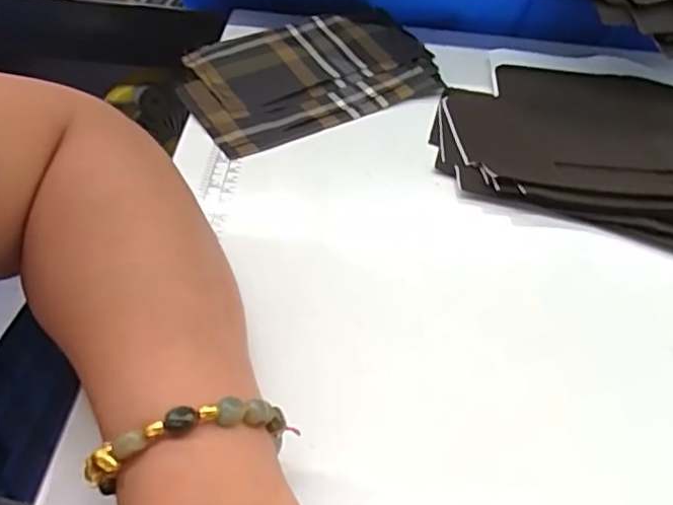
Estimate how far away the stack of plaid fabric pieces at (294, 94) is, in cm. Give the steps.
Opposite edges: (190, 114), (418, 39)
Physical size ≈ 19.8 cm
Size in the image = √((418 − 190)² + (114 − 39)²) = 240 px
Focal length ≈ 600 px
Distance = focal length × physical size ÷ size in the image = 600 × 19.8 ÷ 240 = 49.5 cm
